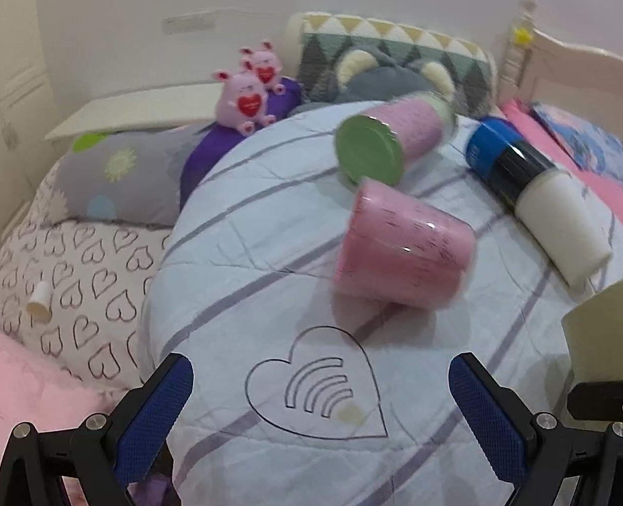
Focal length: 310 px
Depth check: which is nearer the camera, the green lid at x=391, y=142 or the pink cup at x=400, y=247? The pink cup is nearer the lens.
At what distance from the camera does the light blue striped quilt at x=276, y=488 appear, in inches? It's about 4.2 inches away.
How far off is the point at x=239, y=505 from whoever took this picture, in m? About 0.101 metres.
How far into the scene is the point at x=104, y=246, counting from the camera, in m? Looks like 0.748 metres.
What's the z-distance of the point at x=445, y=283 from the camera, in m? 0.144 metres from the camera.
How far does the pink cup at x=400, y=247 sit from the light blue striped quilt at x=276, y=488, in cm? The distance is about 12.4 centimetres.
